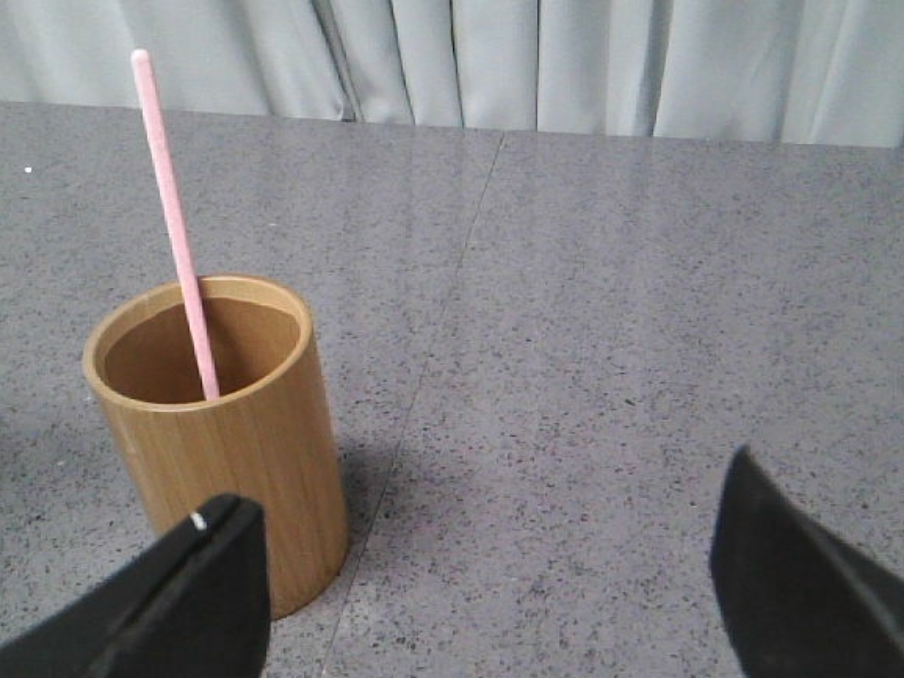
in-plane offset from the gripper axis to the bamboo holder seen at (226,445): left by 0.090 m, then down by 0.062 m
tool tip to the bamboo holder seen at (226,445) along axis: 0.143 m
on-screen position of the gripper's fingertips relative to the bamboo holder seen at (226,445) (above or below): below
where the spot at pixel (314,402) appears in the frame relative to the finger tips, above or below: above
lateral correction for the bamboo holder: left
